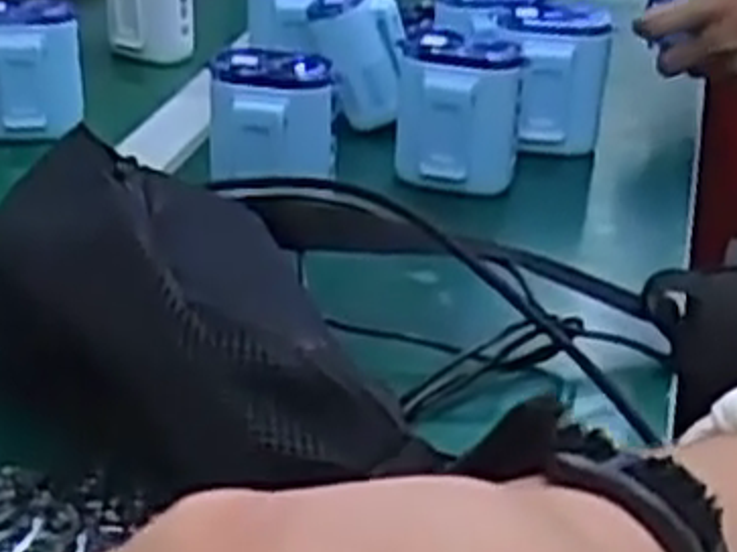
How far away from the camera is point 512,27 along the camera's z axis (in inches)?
31.76

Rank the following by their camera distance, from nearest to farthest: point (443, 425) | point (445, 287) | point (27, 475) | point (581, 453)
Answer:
point (581, 453)
point (27, 475)
point (443, 425)
point (445, 287)

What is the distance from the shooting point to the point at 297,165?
29.20 inches

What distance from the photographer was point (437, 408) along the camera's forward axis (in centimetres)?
58.0

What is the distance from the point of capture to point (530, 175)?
81.5 cm

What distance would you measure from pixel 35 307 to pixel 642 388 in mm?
275

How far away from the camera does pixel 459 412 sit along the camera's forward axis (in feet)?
1.92

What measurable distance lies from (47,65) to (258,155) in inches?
7.80

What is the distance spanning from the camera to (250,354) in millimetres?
470

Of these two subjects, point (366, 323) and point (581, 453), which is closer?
point (581, 453)

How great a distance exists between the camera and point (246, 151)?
71.5 cm

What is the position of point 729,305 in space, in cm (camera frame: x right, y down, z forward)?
(28.8, 2.4, 111.0)

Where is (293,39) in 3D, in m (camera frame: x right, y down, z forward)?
(-0.050, -0.156, 0.902)

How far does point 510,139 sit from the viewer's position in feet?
2.56

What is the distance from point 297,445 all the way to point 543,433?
25.4 cm

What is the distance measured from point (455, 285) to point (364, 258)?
61mm

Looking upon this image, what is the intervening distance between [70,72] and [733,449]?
0.60 meters

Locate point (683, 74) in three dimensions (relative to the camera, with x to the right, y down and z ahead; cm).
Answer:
(19.8, -12.7, 88.5)

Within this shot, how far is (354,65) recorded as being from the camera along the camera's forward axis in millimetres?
873

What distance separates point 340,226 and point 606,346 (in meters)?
0.13

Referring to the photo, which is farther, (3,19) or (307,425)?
(3,19)

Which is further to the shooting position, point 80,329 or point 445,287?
point 445,287

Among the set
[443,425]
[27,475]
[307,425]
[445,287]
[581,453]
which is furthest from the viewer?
[445,287]
